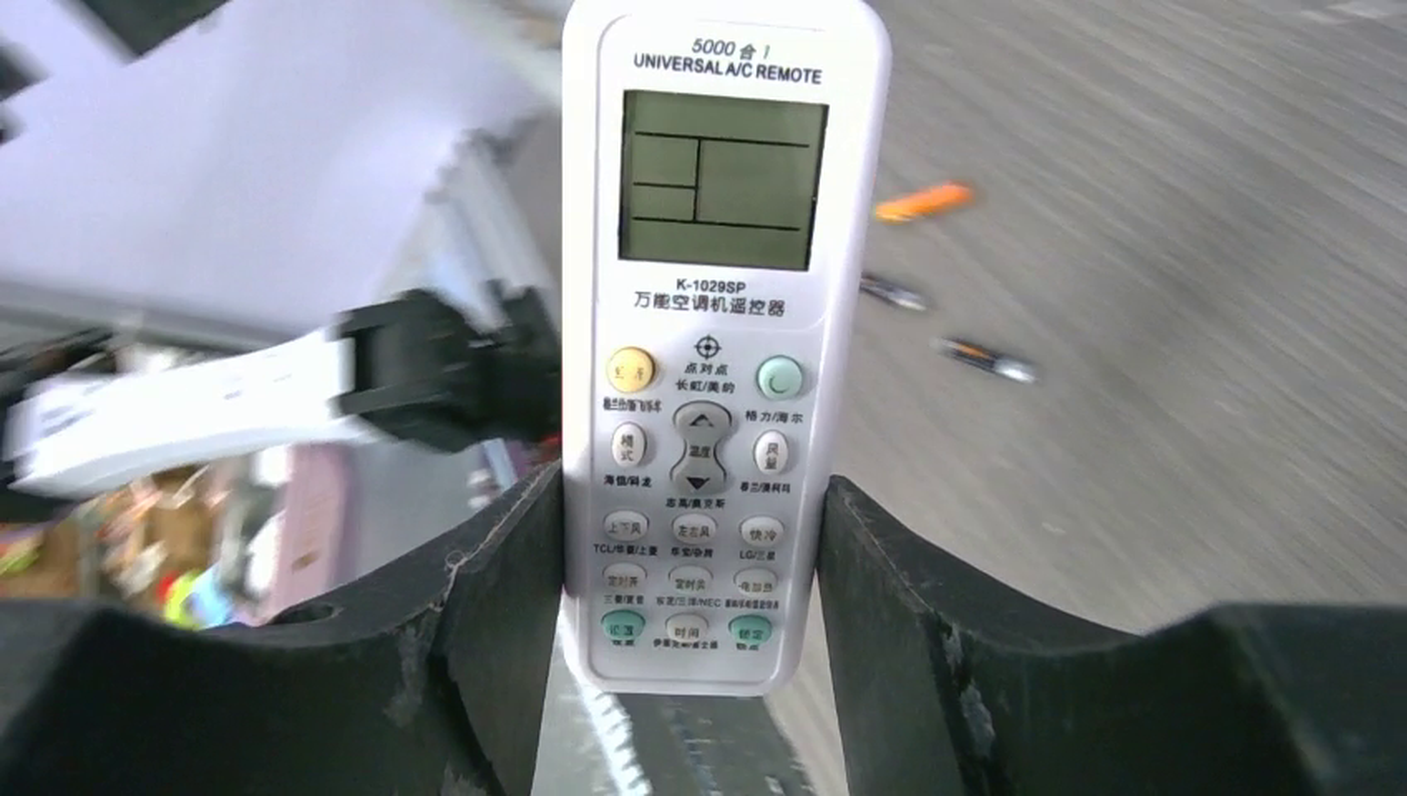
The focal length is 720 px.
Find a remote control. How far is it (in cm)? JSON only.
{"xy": [720, 90], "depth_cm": 10.1}
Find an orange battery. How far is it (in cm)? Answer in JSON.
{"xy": [944, 198], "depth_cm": 33.8}
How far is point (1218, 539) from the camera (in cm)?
25.8
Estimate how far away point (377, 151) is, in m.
0.651
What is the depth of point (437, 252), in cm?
68.3
